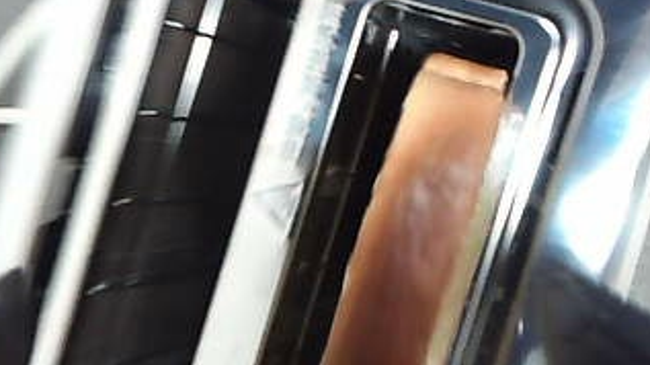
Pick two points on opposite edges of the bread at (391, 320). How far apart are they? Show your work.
Physical size ≈ 2.5 cm
Edge pixels: (340, 304), (451, 339)
Size in the image = √((451 − 340)² + (339 − 304)²) = 116 px
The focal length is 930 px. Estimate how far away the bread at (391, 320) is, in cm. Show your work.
Distance = focal length × physical size / size in the image = 930 × 2.5 / 116 = 20.0 cm
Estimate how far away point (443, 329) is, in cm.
20.4
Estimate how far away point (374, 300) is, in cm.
20.6
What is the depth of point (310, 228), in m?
0.227
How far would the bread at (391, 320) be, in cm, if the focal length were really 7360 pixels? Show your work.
Distance = focal length × physical size / size in the image = 7360 × 2.5 / 116 = 158.6 cm
